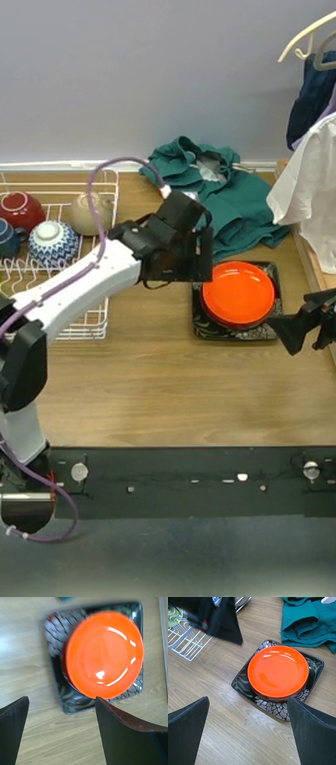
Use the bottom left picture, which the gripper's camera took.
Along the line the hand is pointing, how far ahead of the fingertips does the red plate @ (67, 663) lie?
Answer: ~8cm.
